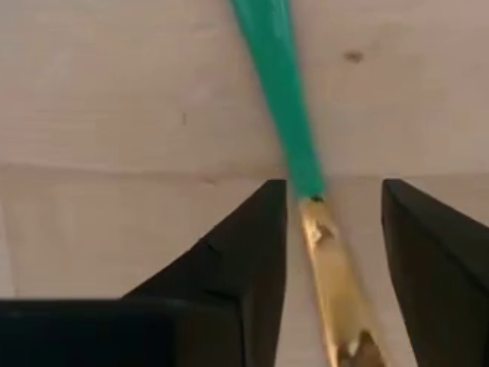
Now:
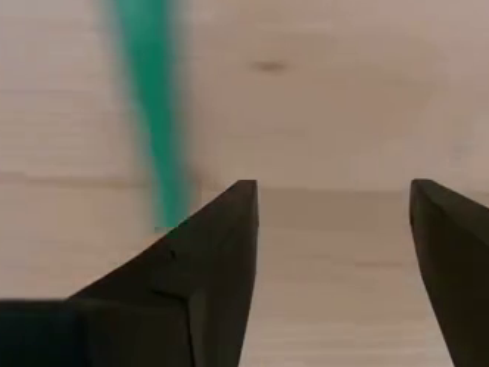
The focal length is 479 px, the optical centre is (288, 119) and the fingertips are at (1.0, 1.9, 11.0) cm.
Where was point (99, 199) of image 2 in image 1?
[194, 194]
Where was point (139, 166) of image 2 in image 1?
[238, 158]
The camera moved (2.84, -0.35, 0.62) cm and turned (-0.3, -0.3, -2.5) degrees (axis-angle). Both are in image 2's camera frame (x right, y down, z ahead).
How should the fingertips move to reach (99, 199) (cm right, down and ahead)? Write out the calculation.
Same point in image 1: (194, 194)
Lens distortion: small
With the camera's turn undone = (194, 194) rotated by (0.3, 0.3, 2.5) degrees = (194, 187)
Parallax in x = 194 - 99 = 95 px
Pixels from centre = 194 - 288 = -94 px
Depth = (focal length · move right - pixels from centre · move ahead) / parallax = (479 · 2.84 - (-94) · 0.62) / 95 = (1360.36 - (-58.28)) / 95 = 1418.64 / 95 = 14.9 cm
Right of the camera = (x - centre x) · depth / focal length = (99 - 288) · 14.9 / 479 = -5.9 cm
Down from the camera = (y - centre y) · depth / focal length = (199 - 119) · 14.9 / 479 = 2.5 cm
From the fingertips = (right, down, depth) - fingertips = (-5.9, 2.5, 14.9) - (1.0, 1.9, 11.0) = (-6.9, 0.6, 3.9) cm
Between the fingers? no
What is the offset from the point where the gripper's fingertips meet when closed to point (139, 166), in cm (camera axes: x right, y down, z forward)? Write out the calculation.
Same point in image 1: (238, 158)
Lens distortion: small
With the camera's turn undone = (238, 158) rotated by (0.3, 0.3, 2.5) degrees = (239, 153)
Parallax in x = 239 - 139 = 100 px
Pixels from centre = 239 - 288 = -49 px
Depth = (focal length · move right - pixels from centre · move ahead) / parallax = (479 · 2.84 - (-49) · 0.62) / 100 = (1360.36 - (-30.38)) / 100 = 1390.74 / 100 = 13.9 cm
Right of the camera = (x - centre x) · depth / focal length = (139 - 288) · 13.9 / 479 = -4.3 cm
Down from the camera = (y - centre y) · depth / focal length = (166 - 119) · 13.9 / 479 = 1.4 cm
From the fingertips = (right, down, depth) - fingertips = (-4.3, 1.4, 13.9) - (1.0, 1.9, 11.0) = (-5.3, -0.5, 2.9) cm
Between the fingers? no
